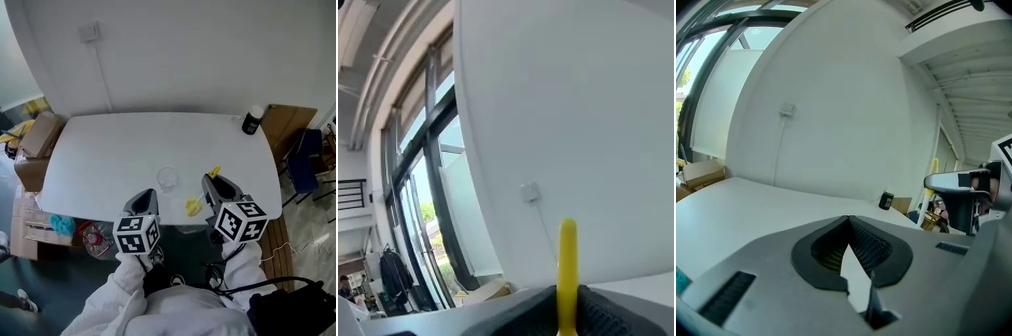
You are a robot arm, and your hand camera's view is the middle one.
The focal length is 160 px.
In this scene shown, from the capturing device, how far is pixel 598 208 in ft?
1.900

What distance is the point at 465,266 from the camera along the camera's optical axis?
170.2 cm

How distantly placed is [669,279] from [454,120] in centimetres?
232.0

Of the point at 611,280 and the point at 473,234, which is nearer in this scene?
the point at 611,280

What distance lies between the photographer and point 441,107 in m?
2.022

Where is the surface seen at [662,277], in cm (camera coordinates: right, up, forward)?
(49.0, -34.9, 28.2)

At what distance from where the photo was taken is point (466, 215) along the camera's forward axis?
1736 mm

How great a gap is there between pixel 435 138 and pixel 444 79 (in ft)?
2.972

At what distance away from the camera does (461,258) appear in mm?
1724

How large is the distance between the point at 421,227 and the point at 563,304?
283.0 centimetres

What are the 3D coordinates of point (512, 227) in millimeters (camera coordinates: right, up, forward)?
(26, -324, 873)

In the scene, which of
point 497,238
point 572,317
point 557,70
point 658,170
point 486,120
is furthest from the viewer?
point 486,120

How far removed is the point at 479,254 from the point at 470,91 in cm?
145.4

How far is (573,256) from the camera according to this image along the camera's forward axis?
0.083m

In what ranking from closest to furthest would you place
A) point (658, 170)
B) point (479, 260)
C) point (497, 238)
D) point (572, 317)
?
point (572, 317) → point (658, 170) → point (497, 238) → point (479, 260)

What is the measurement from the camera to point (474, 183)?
3.558ft

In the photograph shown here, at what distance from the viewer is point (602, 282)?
51.1 centimetres

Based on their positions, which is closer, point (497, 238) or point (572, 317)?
point (572, 317)

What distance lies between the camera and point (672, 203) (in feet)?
1.237

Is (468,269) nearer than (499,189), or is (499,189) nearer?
(499,189)

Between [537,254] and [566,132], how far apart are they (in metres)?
0.623

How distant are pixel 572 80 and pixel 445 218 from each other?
1.808 m

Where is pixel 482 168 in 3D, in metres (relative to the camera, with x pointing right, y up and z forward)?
(-0.142, -0.002, 1.062)
